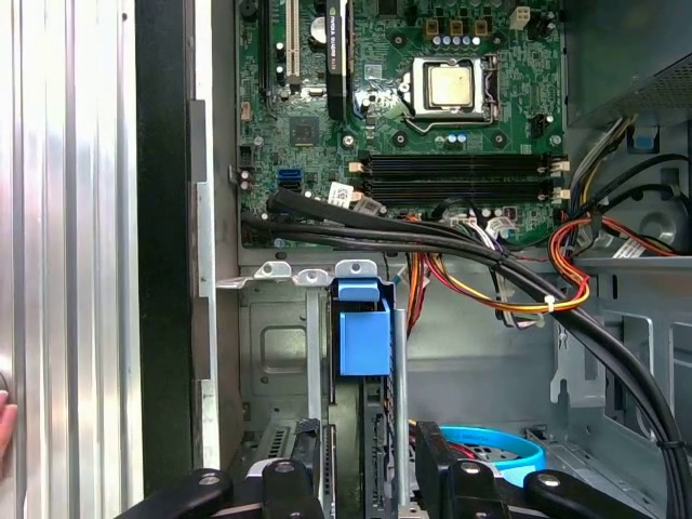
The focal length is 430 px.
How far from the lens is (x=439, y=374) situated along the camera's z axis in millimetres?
334

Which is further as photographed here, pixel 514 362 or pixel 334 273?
pixel 514 362

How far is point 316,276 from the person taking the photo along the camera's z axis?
0.177m

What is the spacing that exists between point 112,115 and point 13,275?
0.145 meters

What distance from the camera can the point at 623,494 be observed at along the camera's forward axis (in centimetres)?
24.9

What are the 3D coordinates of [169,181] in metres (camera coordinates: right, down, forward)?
(-0.065, -0.031, 0.156)

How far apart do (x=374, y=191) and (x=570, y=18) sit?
202 mm

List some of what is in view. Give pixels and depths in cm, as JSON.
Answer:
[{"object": "disk", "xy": [364, 338], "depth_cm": 17.6}, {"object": "drive cage", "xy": [283, 358], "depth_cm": 32.8}]

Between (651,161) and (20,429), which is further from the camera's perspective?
(20,429)

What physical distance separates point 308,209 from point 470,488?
182 mm

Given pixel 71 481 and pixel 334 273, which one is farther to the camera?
pixel 71 481

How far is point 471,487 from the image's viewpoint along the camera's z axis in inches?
3.88

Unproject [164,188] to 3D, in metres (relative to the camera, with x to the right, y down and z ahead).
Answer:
(-0.067, -0.028, 0.156)

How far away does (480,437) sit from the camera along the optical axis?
21.8 centimetres

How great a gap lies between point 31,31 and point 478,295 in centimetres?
38.3

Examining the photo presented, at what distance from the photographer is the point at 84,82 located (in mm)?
328

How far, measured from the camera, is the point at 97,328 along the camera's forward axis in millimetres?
329

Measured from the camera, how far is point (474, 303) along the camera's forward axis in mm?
337
